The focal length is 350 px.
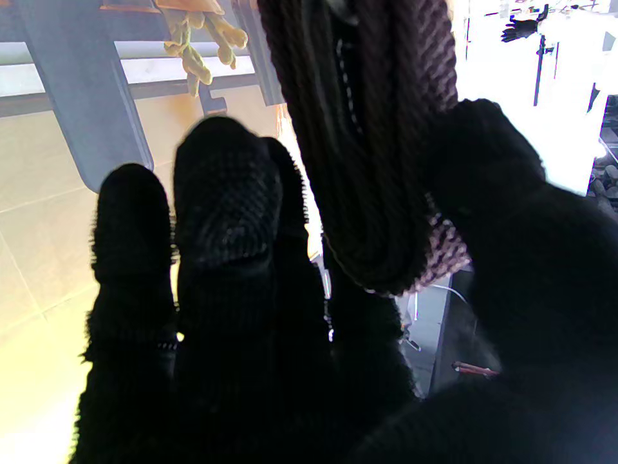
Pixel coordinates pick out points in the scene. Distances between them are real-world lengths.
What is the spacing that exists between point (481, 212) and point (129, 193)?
0.081m

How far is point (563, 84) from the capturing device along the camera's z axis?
3.184 meters

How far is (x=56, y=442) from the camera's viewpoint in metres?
0.335

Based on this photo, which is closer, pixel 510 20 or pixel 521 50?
pixel 510 20

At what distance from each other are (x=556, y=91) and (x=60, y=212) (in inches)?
156.95

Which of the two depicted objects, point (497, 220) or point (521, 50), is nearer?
point (497, 220)

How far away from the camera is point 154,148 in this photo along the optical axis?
1.369 ft

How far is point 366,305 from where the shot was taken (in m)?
0.121

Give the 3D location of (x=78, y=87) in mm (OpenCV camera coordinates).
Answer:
(-236, -147, 340)

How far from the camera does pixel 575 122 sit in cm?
338.5

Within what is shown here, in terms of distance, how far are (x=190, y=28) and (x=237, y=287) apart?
0.493 metres

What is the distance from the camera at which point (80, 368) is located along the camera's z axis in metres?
0.352

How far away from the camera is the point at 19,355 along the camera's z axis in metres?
0.305

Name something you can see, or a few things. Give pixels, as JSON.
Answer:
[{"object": "doubled dark belt", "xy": [366, 147]}]

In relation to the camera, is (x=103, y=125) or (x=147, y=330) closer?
(x=147, y=330)

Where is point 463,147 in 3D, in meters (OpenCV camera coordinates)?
(0.032, -0.018, 0.077)

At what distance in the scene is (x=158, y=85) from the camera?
0.417 m

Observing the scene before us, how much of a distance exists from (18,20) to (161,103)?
154 millimetres
